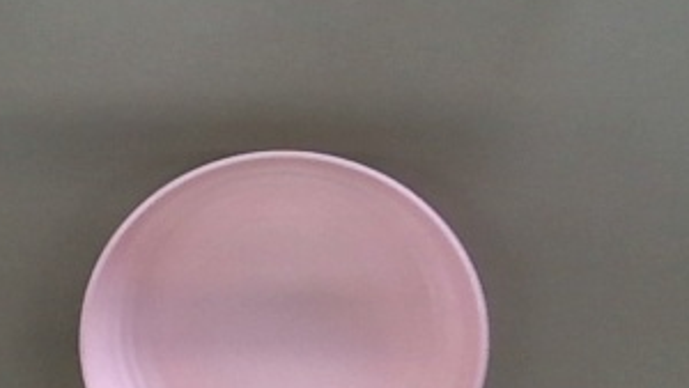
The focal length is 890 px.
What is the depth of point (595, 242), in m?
0.446
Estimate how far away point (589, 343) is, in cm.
45.9
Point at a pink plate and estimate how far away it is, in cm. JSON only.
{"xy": [285, 324], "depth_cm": 45.7}
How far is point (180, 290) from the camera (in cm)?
45.3
